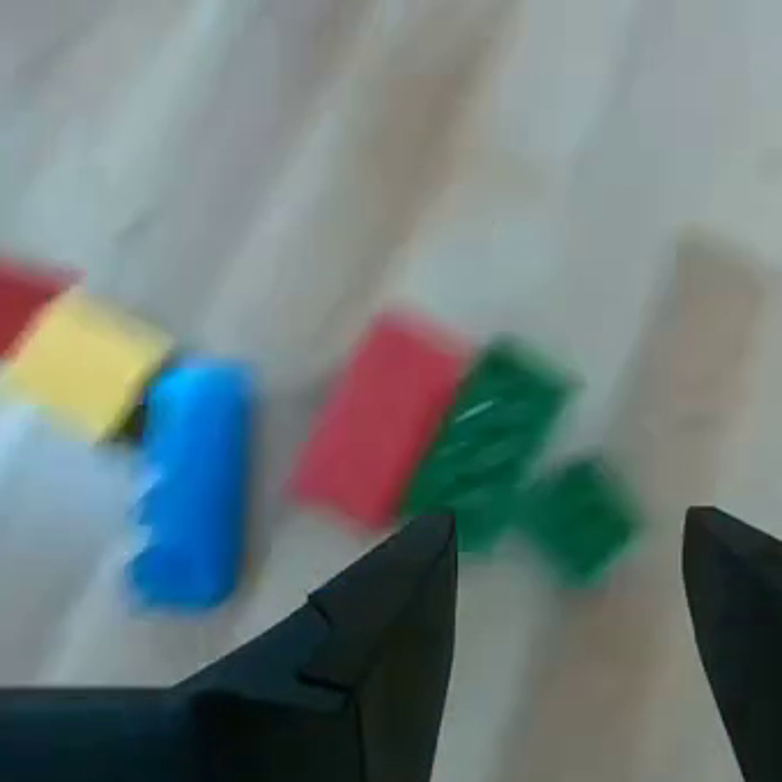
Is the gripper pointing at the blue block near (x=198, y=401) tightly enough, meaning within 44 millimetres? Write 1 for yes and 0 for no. 0
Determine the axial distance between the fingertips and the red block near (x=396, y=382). Approx. 109 millimetres
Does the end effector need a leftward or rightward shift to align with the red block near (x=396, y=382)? Left
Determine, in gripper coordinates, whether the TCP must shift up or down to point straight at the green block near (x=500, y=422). Down
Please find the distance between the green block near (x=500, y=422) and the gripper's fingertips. Approx. 122 millimetres
